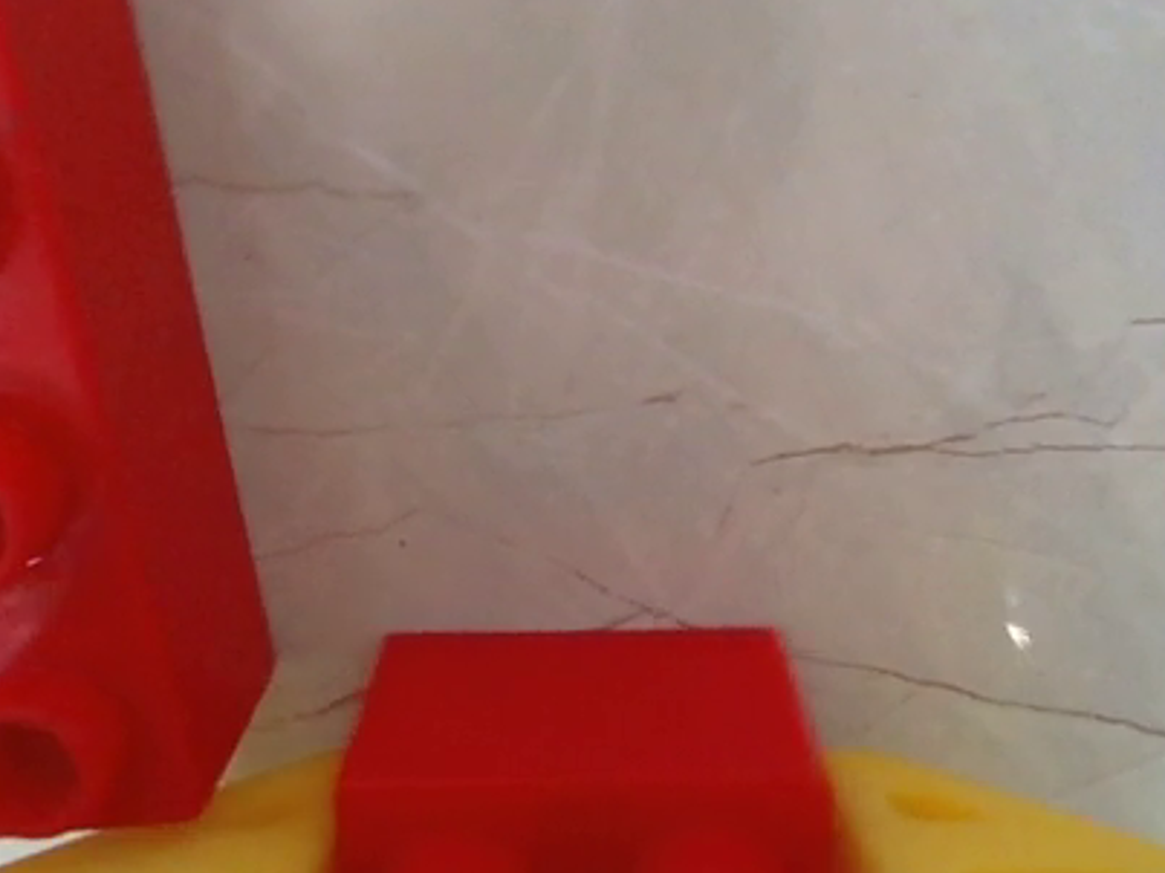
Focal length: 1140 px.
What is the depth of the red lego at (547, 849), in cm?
7.4
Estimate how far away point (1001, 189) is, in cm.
7.8
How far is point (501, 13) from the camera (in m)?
0.075
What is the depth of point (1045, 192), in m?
0.078
